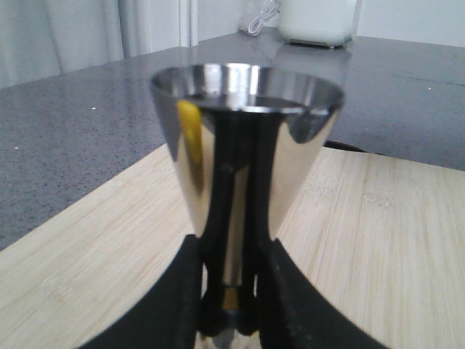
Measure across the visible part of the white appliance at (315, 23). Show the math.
Real size ≈ 19.2 cm
Edge pixels: (279, 23), (353, 23)
Apparent size = 353 - 279 = 74 px
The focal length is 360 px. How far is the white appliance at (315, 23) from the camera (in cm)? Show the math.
Distance from the camera = focal length × real size / apparent size = 360 × 19.2 / 74 = 93.4 cm
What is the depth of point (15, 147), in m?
0.354
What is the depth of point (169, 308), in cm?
7.2
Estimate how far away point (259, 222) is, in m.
0.080
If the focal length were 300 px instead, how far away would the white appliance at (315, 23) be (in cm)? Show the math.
Distance from the camera = focal length × real size / apparent size = 300 × 19.2 / 74 = 77.8 cm
